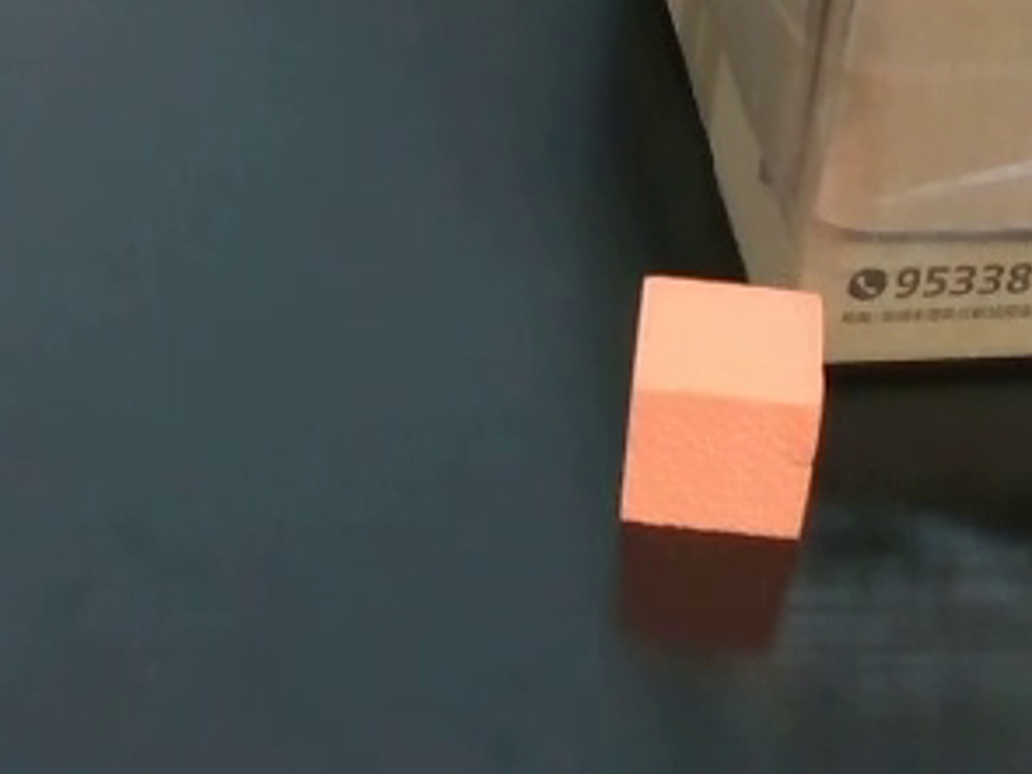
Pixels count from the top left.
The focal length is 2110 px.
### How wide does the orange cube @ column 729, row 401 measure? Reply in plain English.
I'd put it at 3.6 cm.

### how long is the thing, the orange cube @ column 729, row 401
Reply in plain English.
It comes to about 5.1 cm.

